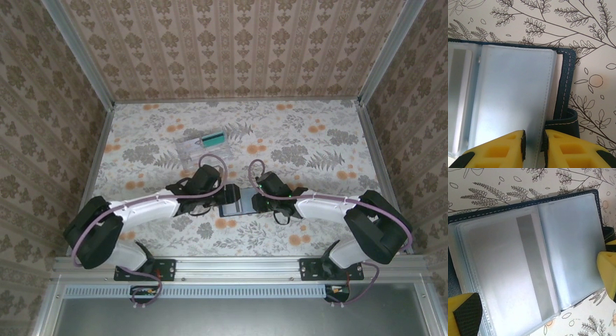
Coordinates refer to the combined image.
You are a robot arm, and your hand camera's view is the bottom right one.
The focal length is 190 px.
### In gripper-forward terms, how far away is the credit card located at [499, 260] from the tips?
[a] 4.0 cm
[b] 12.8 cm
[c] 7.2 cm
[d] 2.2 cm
a

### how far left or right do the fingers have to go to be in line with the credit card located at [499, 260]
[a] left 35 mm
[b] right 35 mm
a

